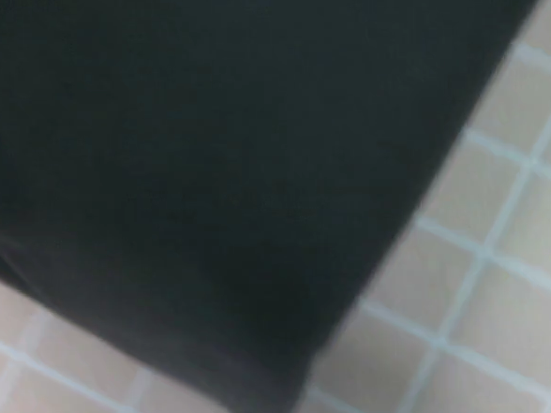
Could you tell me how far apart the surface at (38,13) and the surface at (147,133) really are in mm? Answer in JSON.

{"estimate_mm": 65}

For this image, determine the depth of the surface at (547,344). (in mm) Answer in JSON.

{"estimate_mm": 305}

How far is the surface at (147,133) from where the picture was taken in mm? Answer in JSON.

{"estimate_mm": 339}

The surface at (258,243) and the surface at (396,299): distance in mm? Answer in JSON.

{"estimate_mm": 57}

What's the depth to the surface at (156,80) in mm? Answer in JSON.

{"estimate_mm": 339}

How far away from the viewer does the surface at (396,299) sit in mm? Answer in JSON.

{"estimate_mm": 317}

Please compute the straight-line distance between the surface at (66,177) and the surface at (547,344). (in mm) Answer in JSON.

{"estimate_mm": 195}

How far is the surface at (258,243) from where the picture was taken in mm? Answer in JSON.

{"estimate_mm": 329}

